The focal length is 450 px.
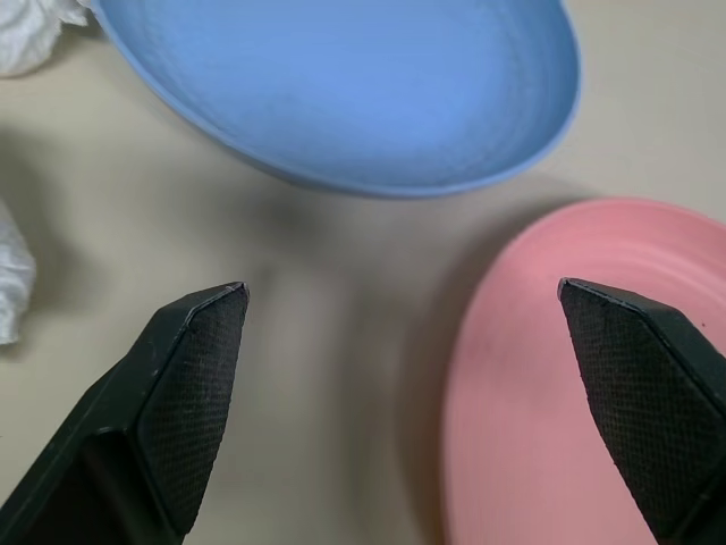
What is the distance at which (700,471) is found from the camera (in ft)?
0.199

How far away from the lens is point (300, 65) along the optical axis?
6.71 inches

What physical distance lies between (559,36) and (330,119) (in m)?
0.124

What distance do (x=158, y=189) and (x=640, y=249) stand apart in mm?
177

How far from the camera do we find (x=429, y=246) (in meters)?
0.159

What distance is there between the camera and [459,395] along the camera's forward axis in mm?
134

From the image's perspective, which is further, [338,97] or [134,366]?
[338,97]

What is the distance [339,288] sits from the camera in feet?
0.476

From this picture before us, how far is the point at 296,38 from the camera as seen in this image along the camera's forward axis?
17.6 centimetres

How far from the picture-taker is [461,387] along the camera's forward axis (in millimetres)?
135

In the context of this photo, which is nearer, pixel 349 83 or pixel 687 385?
pixel 687 385

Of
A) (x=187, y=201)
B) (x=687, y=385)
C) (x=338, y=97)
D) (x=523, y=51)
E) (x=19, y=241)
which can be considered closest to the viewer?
(x=687, y=385)

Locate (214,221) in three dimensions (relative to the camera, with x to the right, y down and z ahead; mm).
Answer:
(-45, -15, 141)

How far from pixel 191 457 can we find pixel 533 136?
6.69 inches

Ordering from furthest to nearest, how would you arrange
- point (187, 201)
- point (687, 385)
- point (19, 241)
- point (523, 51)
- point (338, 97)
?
point (523, 51) > point (338, 97) > point (187, 201) > point (19, 241) > point (687, 385)

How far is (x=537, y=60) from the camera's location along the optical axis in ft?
0.678

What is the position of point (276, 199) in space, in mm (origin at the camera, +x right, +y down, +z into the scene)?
(-27, -24, 150)

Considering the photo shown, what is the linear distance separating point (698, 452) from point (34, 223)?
6.12 inches

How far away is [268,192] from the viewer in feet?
0.493

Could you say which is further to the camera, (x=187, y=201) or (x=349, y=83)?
(x=349, y=83)

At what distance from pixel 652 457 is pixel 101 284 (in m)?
0.132

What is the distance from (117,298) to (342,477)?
0.079 metres

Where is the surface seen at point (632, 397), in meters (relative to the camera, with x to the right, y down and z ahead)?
(0.047, 0.022, 0.075)
